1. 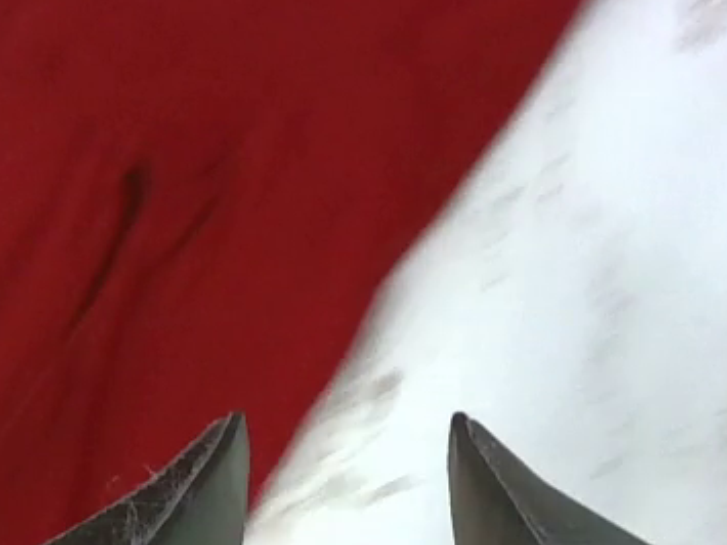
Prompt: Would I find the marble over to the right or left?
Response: right

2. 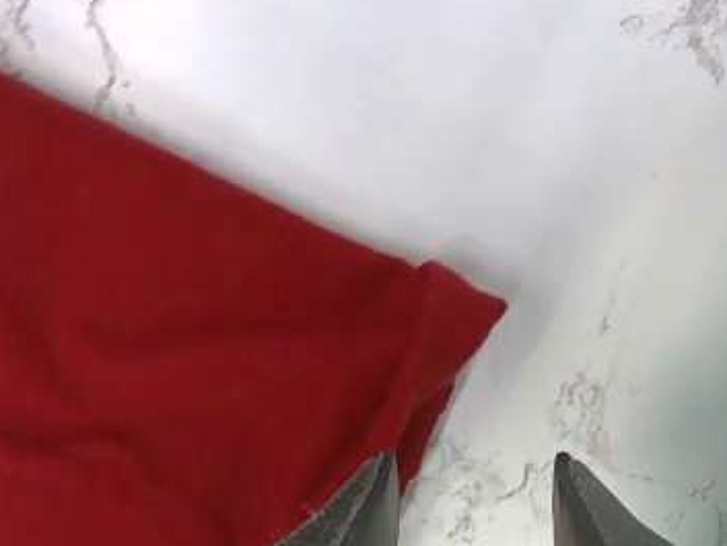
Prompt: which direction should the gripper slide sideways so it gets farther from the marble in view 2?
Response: left

